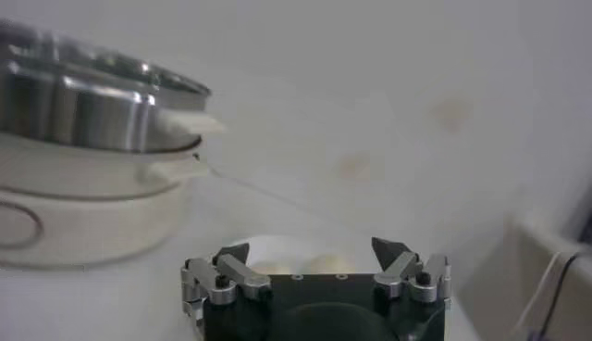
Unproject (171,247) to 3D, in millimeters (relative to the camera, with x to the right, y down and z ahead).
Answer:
(-178, 100, 426)

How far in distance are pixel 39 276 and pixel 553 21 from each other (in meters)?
0.874

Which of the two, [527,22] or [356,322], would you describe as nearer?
[356,322]

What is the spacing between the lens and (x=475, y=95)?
0.609 metres

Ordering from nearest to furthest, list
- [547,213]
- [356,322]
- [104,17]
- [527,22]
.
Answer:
[356,322]
[527,22]
[547,213]
[104,17]

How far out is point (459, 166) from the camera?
0.639 m

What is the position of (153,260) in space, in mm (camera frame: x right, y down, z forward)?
(-185, 107, 386)

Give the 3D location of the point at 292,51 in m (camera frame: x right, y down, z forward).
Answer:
(-0.012, -0.267, 0.653)

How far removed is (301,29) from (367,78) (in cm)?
17.5

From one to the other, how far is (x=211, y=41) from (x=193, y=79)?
3.72 inches

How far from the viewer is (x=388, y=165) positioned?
2.167 feet

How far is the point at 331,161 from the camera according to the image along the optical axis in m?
0.679

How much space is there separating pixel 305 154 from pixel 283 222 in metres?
0.162

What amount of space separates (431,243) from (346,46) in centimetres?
46.4

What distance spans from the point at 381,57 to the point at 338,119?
15.3 cm

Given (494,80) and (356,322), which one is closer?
(356,322)

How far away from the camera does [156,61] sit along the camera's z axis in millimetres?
708

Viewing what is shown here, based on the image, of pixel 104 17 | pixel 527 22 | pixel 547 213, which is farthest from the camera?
pixel 104 17

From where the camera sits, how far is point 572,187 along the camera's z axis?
61.4 cm

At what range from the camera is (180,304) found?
347 mm

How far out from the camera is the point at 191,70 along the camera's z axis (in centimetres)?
70.4

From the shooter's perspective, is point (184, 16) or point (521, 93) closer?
point (521, 93)

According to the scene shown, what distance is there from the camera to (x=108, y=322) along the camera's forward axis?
29.2cm
